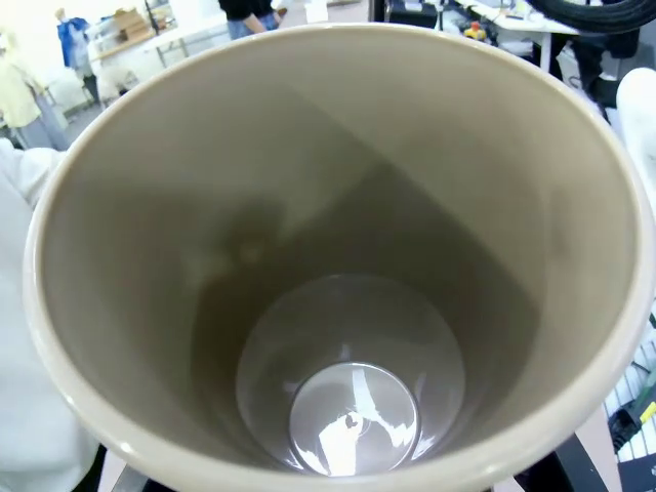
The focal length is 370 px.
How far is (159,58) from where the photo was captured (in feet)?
9.805

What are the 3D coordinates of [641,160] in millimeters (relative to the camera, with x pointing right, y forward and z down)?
(442, 381, -129)

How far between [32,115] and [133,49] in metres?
1.461

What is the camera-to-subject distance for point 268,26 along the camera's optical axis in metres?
1.736

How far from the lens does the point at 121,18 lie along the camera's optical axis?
3.142m

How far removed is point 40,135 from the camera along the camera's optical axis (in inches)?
89.84

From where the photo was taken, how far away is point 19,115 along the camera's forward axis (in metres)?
2.034

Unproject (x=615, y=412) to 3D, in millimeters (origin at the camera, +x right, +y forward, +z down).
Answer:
(442, 411, 247)

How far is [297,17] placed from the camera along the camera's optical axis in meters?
1.719

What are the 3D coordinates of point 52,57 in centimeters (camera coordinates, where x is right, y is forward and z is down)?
(-360.2, 343.3, -253.9)

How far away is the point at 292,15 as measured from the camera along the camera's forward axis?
1775mm

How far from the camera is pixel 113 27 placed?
3177 millimetres

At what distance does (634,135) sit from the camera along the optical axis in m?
0.389
